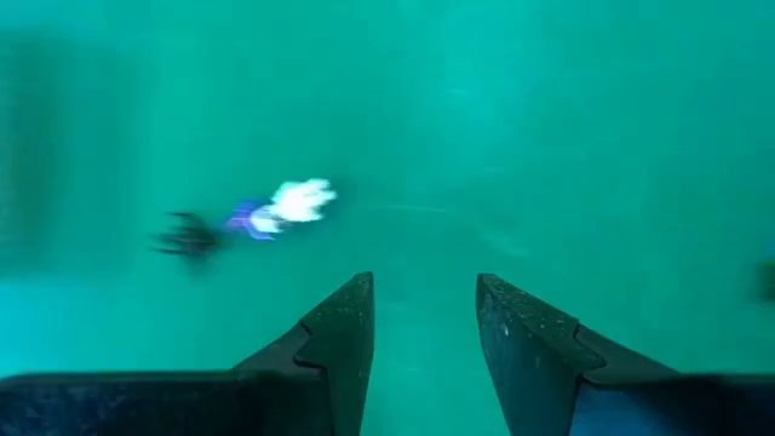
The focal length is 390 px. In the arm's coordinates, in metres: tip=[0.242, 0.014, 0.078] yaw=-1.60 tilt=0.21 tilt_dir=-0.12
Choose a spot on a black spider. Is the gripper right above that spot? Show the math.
Black spider: at (191, 241)
Where the gripper would land: (408, 236)
Error right in the image ≈ -0.105 m
Error up in the image ≈ 0.000 m
Image right, in the arm's axes = (cos(yaw), sin(yaw)) = (cos(-1.60), sin(-1.60)) = (-0.029, -1.000)
Image up, in the arm's axes = (-sin(yaw), cos(yaw)) = (1.000, -0.029)
Move = error right × image right + error up × image up = -0.105 × (-0.029, -1.000) + 0.000 × (1.000, -0.029) = (0.003, 0.105) m
New position = tip + move = (0.242, 0.014) + (0.003, 0.105) = (0.245, 0.119) m
Distance to move = √(0.003² + 0.105²) = 0.105 m
Lined up (within 0.02 m)? 0.105 ≥ 0.02, so no
